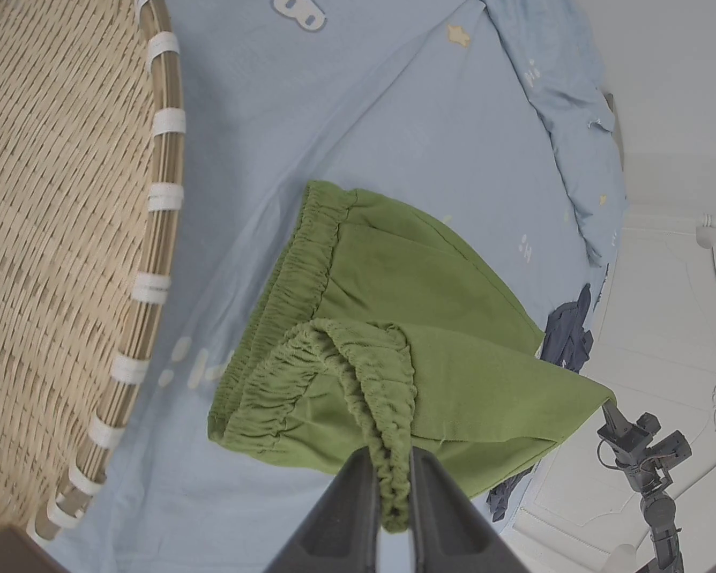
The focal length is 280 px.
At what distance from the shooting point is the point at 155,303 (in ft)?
0.269

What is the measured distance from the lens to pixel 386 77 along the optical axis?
7.89 inches

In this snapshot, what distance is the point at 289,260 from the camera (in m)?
0.168

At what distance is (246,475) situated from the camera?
0.179m

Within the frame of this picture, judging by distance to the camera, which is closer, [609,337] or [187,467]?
[187,467]

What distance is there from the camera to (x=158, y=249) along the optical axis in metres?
0.080

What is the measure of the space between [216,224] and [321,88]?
0.118 m

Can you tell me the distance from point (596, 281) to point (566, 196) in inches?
19.14

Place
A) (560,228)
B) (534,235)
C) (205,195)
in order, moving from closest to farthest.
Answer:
(205,195) → (534,235) → (560,228)

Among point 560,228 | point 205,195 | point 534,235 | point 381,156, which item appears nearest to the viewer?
point 205,195

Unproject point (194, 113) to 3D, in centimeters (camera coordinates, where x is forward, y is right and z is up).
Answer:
(13.5, -9.5, 9.9)

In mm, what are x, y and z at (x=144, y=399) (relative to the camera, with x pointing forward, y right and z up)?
(137, -129, -64)

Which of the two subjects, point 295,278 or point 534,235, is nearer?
point 295,278

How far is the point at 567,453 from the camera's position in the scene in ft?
2.230

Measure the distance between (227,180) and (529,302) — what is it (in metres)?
0.459

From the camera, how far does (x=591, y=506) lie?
53.1 centimetres

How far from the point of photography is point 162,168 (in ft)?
0.253

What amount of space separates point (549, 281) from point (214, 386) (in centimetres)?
55.4

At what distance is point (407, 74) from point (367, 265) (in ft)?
0.581

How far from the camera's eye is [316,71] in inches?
6.67

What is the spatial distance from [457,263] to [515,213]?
0.588 feet

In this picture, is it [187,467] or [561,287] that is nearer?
[187,467]

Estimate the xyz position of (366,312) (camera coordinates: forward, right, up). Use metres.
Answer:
(0.201, 0.006, -0.019)
